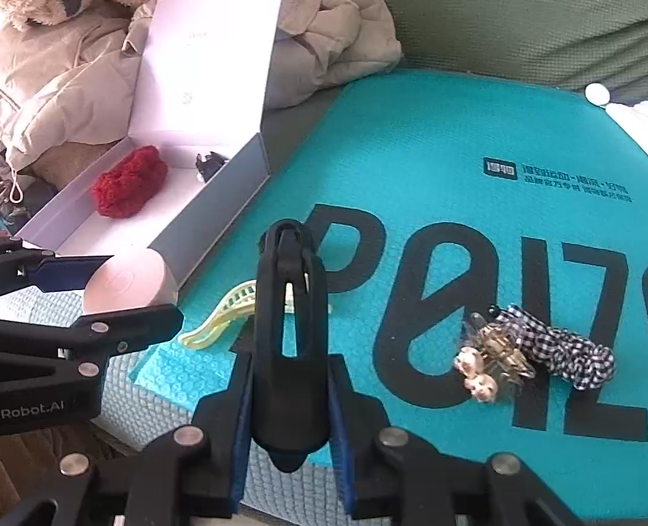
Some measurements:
* **closer: the surface at (439,388) or the surface at (179,29):** surface at (439,388)
* **the surface at (498,121) depth from viewpoint (centimetres):** 46.0
* **distance from camera to the surface at (323,402) (centimetres):** 10.5
* **sensor-to-surface at (227,509) distance (centimetres):** 6.2
* **the surface at (179,6) depth (from camera) (centimetres):** 41.8
